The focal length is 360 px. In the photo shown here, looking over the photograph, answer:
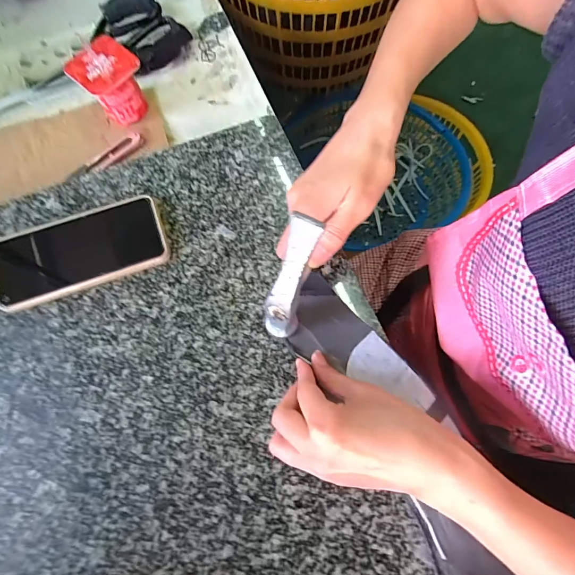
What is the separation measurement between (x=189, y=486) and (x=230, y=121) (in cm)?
38.9

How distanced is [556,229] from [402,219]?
0.841 m

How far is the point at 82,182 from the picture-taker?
15.31 inches

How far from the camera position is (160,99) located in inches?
17.44

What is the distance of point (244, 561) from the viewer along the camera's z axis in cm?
28.4

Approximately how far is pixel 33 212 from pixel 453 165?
3.478 ft

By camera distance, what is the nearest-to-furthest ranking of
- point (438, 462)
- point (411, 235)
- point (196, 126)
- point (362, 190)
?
1. point (438, 462)
2. point (362, 190)
3. point (196, 126)
4. point (411, 235)

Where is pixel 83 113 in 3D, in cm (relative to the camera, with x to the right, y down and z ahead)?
(-25.1, -21.3, 44.2)

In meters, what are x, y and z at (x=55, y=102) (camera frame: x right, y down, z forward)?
(-0.285, -0.227, 0.442)

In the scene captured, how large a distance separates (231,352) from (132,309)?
105mm

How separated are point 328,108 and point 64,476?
1016 millimetres

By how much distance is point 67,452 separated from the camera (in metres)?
0.306

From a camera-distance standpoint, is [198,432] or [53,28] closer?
[198,432]

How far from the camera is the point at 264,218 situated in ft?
1.237

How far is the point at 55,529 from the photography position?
28.9cm

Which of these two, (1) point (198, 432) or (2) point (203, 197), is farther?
(2) point (203, 197)

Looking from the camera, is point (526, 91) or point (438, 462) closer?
point (438, 462)

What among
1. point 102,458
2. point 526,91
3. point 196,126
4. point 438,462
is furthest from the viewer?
point 526,91

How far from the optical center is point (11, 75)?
0.463 m

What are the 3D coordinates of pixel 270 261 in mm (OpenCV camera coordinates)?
(-17, -26, 363)

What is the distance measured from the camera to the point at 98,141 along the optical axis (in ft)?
1.399

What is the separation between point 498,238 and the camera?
0.270m

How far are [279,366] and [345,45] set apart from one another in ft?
2.045
